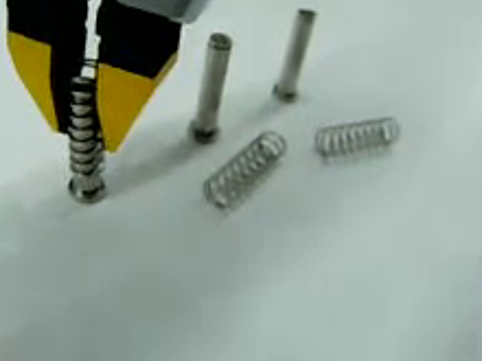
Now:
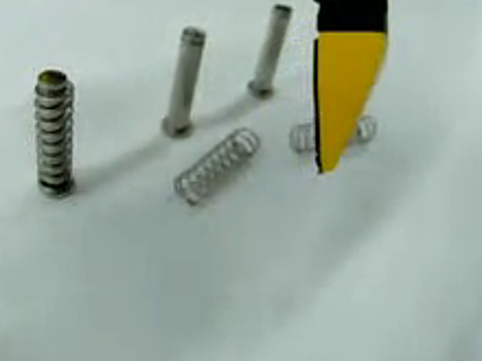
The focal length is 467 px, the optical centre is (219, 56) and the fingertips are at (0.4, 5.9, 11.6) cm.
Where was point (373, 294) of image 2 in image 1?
[397, 293]
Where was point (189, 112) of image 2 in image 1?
[216, 116]
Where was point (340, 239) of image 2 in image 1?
[364, 240]
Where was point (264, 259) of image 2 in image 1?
[290, 260]
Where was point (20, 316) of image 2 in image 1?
[43, 318]
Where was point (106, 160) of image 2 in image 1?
[135, 166]
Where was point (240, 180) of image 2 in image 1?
[267, 182]
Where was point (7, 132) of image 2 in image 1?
[35, 139]
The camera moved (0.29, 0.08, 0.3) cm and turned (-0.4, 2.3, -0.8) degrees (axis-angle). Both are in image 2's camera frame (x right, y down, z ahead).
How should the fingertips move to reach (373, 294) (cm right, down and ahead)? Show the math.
Match in image 1: (397, 293)
Lens distortion: too large to triangulate
Depth ≈ 17.5 cm
Right of the camera ≈ 6.7 cm
Down from the camera ≈ 10.3 cm
From the fingertips = (right, down, depth) - fingertips = (6.7, 10.3, 17.5) - (0.4, 5.9, 11.6) = (6.3, 4.4, 5.9) cm
Between the fingers? no
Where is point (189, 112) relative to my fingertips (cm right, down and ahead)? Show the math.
Match in image 1: (216, 116)
Lens distortion: small
With the camera's turn undone = (216, 116) rotated by (0.4, -2.3, 0.8) degrees = (196, 113)
Shift in x = 196 - 189 = 7 px, too small to triangulate
Depth ≈ 24.3 cm
Right of the camera = (x - centre x) × depth / focal length = (189 - 219) × 24.3 / 467 = -1.6 cm
Down from the camera = (y - centre y) × depth / focal length = (112 - 56) × 24.3 / 467 = 2.9 cm
From the fingertips = (right, down, depth) - fingertips = (-1.6, 2.9, 24.3) - (0.4, 5.9, 11.6) = (-2.0, -3.0, 12.7) cm
Between the fingers? no
